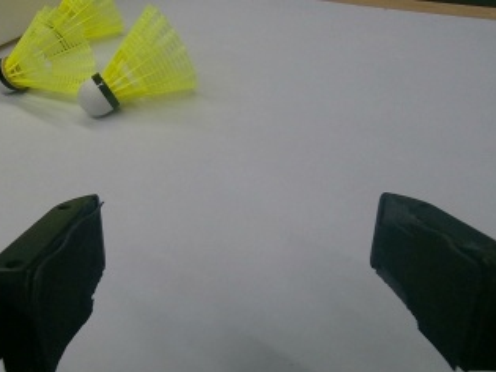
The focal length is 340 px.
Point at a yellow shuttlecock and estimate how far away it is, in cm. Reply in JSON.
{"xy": [51, 62], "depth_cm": 25.4}
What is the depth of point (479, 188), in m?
0.18
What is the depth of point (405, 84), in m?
0.26
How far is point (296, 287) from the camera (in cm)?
14.7
